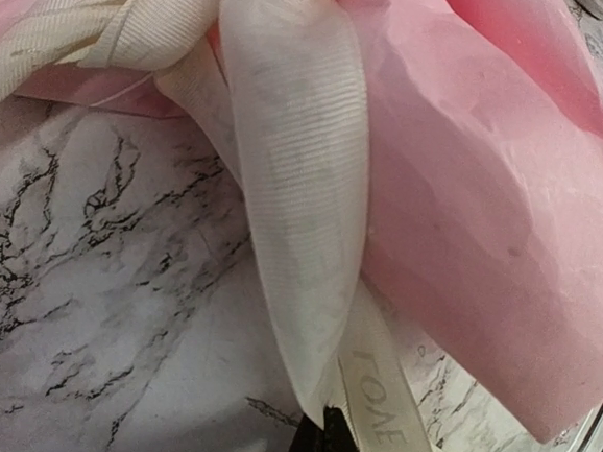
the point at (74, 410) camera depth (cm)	7.6
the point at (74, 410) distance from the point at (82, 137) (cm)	8.3
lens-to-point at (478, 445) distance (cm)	10.4
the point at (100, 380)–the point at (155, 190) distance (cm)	5.8
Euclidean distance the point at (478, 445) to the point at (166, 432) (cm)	11.1
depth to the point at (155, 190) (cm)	10.0
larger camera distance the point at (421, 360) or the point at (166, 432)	point at (421, 360)
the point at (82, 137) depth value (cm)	9.8
